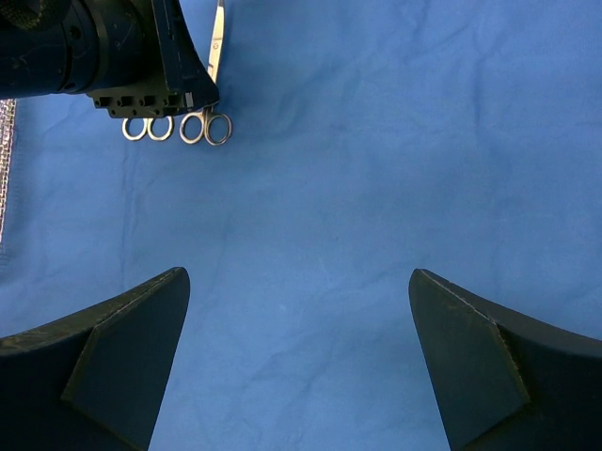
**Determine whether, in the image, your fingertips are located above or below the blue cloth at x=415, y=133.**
below

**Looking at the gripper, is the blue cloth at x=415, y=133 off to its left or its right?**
right

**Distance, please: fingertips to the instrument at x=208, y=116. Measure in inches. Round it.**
9

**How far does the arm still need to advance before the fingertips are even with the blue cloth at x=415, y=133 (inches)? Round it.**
6

